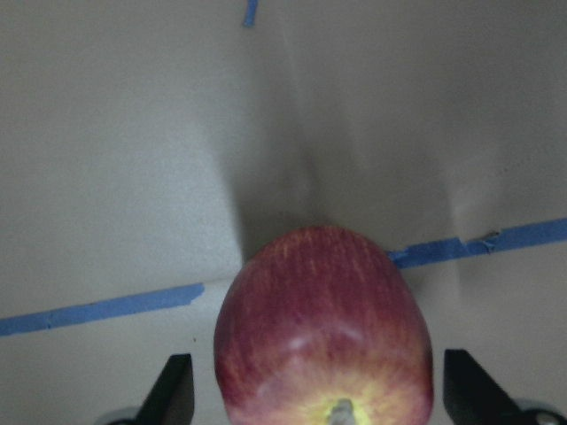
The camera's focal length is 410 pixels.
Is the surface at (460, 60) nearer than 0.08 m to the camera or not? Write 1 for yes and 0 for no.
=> 0
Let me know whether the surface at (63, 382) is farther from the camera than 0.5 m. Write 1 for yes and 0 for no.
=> 0
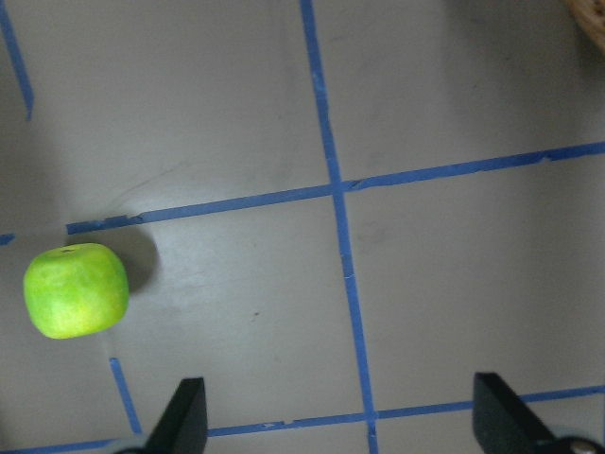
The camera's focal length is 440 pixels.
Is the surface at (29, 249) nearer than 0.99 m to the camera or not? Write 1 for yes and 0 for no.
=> 1
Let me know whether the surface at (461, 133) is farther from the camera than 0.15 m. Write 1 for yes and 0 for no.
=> 1
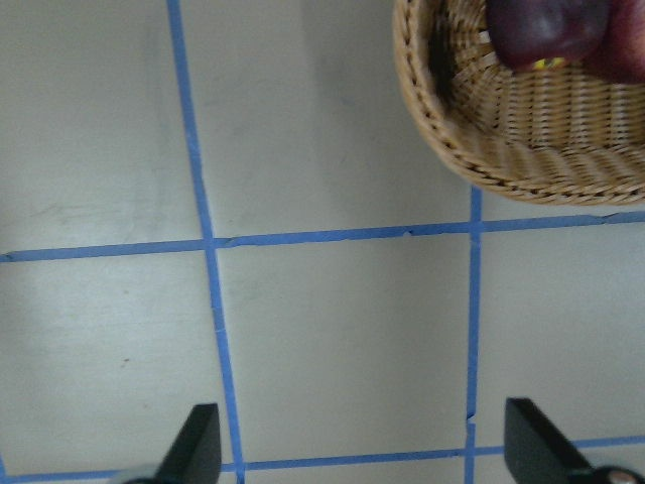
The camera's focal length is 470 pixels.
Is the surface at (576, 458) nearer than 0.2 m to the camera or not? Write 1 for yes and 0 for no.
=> 1
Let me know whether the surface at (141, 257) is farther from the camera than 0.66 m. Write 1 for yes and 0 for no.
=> 0
